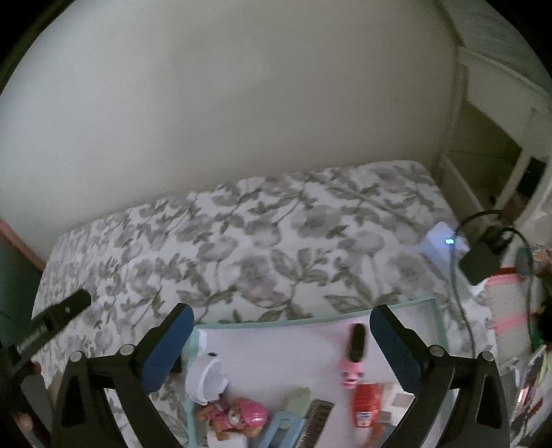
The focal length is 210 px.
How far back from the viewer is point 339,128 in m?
0.352

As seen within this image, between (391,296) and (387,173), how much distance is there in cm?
23.8

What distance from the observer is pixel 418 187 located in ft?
1.047

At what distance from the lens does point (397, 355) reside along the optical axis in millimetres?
69

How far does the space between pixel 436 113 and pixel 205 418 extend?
2.082 feet

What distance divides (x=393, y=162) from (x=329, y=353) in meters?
0.368

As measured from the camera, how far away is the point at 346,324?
0.733 ft

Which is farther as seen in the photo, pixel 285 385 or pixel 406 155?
pixel 406 155

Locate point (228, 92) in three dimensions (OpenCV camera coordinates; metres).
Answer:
(-0.090, -0.262, 0.293)

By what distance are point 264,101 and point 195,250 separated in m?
0.283

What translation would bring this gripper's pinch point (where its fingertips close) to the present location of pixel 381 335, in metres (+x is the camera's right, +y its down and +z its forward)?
(0.046, 0.007, -0.045)

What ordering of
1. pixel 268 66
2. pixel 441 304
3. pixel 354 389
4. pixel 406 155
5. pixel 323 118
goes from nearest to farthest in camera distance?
pixel 354 389 → pixel 441 304 → pixel 268 66 → pixel 323 118 → pixel 406 155

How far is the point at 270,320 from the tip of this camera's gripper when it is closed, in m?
0.132

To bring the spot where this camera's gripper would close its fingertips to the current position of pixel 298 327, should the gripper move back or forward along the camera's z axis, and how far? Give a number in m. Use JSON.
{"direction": "forward", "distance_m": 0.103}

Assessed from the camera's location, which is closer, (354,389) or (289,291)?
(354,389)

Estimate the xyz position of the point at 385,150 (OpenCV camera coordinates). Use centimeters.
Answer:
(22.2, -19.6, 37.9)

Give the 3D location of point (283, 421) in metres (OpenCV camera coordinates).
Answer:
(0.004, 0.182, 0.159)

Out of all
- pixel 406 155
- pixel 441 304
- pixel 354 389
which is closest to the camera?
pixel 354 389

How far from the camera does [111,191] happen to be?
42.7 cm

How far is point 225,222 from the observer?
13.73 inches

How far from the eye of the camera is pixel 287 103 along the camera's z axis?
1.041 feet

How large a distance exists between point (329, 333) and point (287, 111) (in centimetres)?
35.8

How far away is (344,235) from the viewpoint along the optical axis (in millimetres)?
292

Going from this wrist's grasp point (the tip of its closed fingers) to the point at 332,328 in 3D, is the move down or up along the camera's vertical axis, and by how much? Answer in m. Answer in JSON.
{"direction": "down", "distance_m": 0.062}

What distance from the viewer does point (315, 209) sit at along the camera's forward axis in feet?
1.077

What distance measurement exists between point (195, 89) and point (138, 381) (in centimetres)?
40.5

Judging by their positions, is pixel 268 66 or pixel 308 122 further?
pixel 308 122
